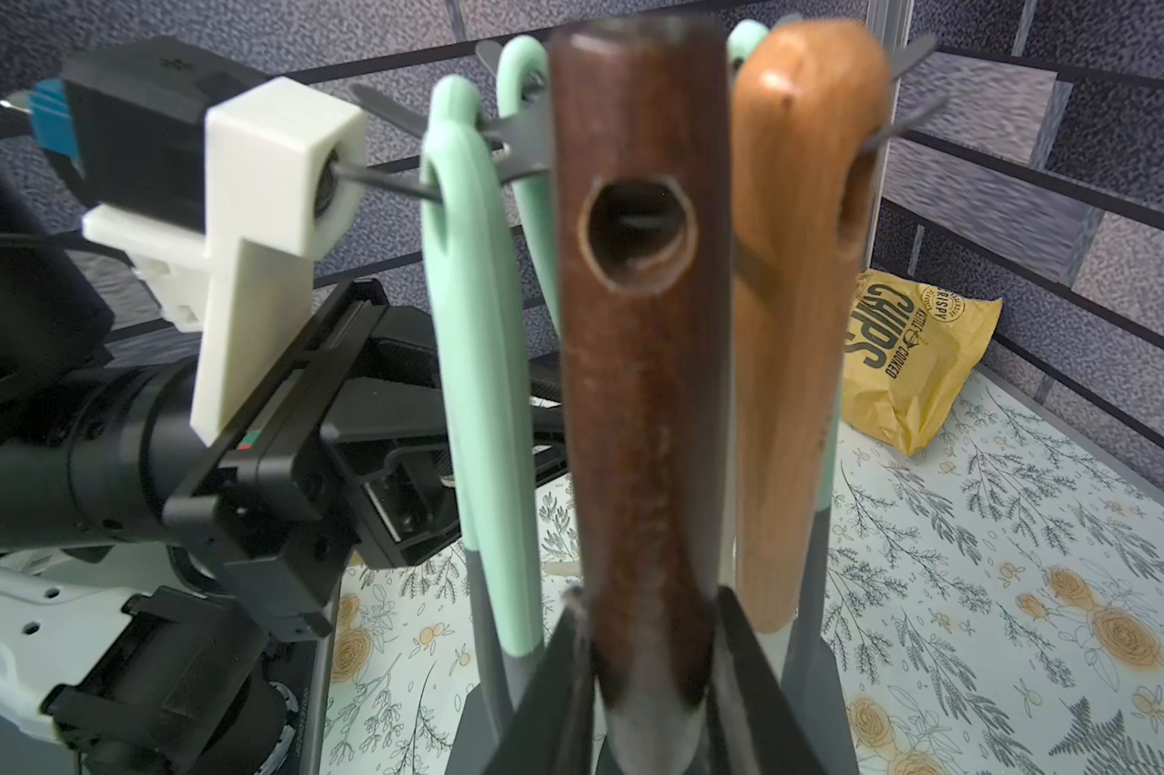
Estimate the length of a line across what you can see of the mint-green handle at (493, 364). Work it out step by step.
Real size: about 1.4 cm
Edge pixels: (441, 372), (526, 360)
Size in pixels = sqrt((526 - 441)^2 + (372 - 360)^2) = 86 px
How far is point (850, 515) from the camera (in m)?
0.466
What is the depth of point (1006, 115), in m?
0.518
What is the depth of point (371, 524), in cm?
15.5
